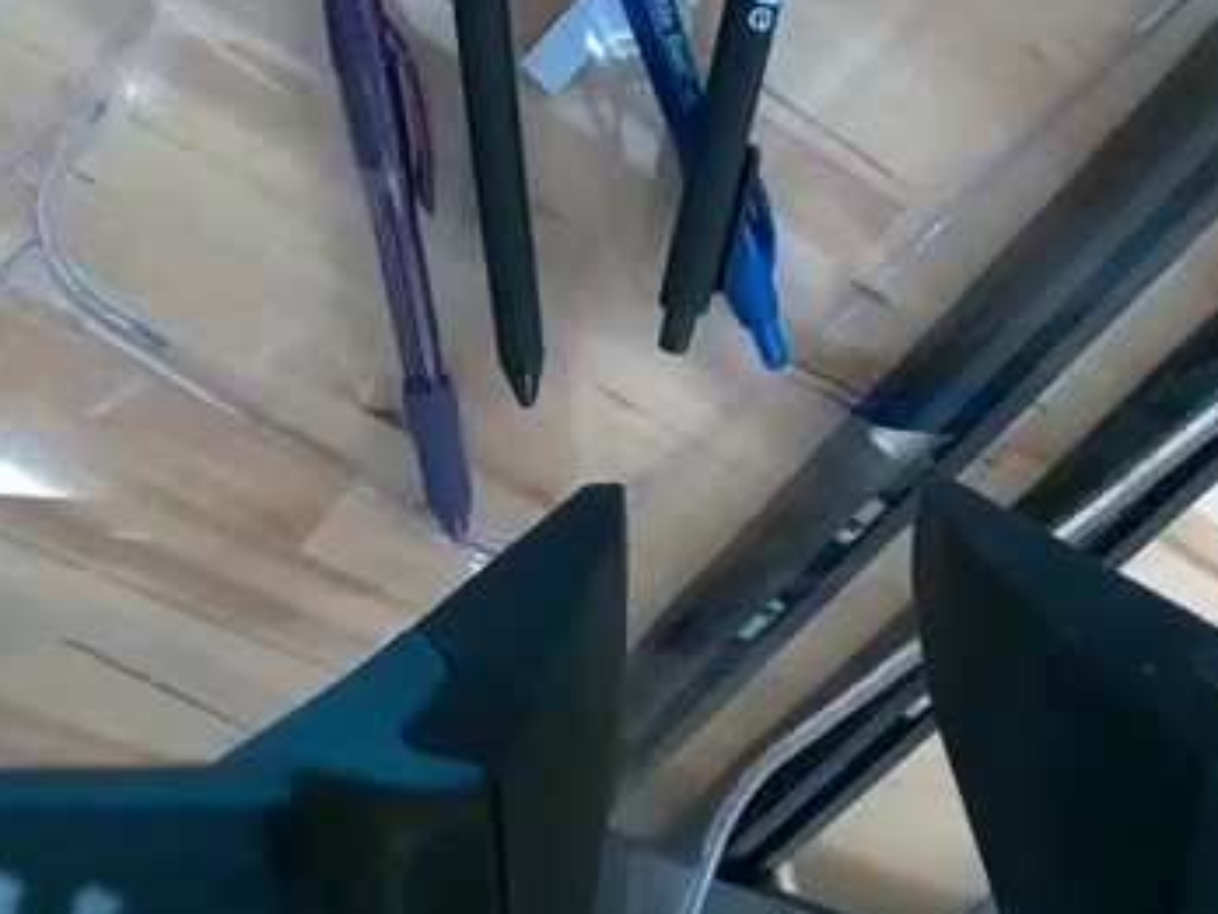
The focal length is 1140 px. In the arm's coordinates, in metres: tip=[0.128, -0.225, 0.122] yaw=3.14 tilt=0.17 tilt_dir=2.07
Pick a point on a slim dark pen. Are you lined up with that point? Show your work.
Slim dark pen: at (719, 173)
Where the gripper would land: (677, 111)
Error right in the picture ≈ 0.007 m
Error up in the picture ≈ -0.010 m
Picture right, in the arm's axes = (cos(yaw), sin(yaw)) = (cos(3.14), sin(3.14)) = (-1.000, 0.002)
Picture up, in the arm's axes = (-sin(yaw), cos(yaw)) = (-0.002, -1.000)
Move = error right × picture right + error up × picture up = 0.007 × (-1.000, 0.002) + (-0.010) × (-0.002, -1.000) = (-0.007, 0.010) m
New position = tip + move = (0.128, -0.225) + (-0.007, 0.010) = (0.121, -0.215) m
Distance to move = √((-0.007)² + 0.010²) = 0.012 m
Lined up (within 0.02 m)? 0.012 < 0.02, so yes
